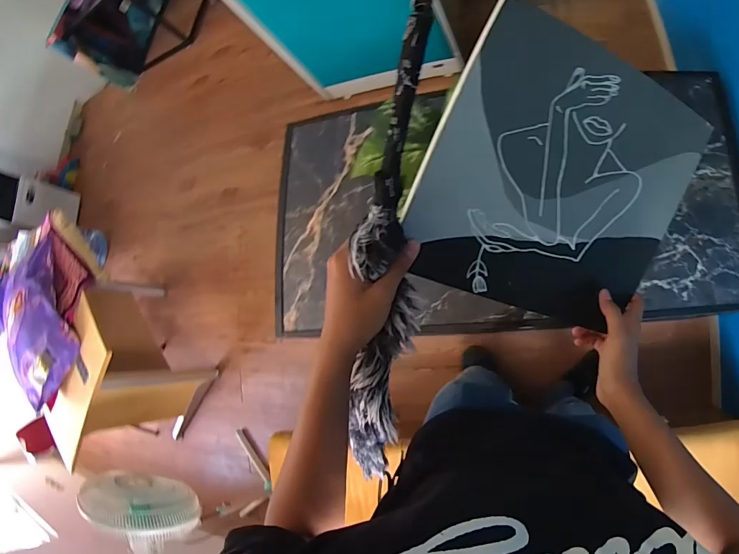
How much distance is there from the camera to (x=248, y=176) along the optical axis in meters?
2.08

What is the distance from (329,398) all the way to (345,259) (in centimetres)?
13.4

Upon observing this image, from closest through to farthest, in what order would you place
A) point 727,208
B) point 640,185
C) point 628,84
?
1. point 628,84
2. point 640,185
3. point 727,208

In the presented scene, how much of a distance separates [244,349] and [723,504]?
1.90 metres

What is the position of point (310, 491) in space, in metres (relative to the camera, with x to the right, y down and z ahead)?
(-0.074, 0.219, 0.421)

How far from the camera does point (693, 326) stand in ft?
3.77

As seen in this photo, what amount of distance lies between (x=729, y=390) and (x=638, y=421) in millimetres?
995

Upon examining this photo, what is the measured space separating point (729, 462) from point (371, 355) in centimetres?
92.6

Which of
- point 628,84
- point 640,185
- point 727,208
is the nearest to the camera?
point 628,84

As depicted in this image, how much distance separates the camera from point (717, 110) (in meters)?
0.78

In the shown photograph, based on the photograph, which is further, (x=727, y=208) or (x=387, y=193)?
(x=727, y=208)

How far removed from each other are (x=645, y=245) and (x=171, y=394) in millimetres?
2360

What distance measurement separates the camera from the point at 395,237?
15.99 inches

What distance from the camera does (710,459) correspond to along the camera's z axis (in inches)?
28.25

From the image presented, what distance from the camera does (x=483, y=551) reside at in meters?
0.23

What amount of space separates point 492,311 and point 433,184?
2.045 feet

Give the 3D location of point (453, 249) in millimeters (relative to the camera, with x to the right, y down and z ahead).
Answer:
(85, -28, 444)

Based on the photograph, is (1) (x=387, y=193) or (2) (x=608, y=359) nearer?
(1) (x=387, y=193)

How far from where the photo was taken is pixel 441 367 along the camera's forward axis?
152.7cm

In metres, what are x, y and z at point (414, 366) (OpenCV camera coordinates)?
(0.156, 0.319, 1.549)

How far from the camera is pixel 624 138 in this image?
0.40 meters

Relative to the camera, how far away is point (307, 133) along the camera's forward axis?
129.3 cm
